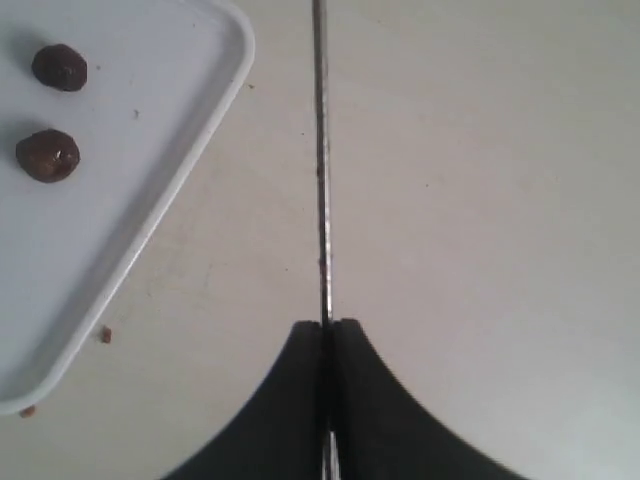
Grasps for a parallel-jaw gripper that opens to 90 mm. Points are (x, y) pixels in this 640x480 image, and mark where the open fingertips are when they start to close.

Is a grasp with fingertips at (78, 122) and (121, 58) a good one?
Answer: No

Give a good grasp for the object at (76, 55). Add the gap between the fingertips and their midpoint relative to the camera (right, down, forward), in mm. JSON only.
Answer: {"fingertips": [[22, 94], [105, 56]], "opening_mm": 48, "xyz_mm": [-140, -80, 274]}

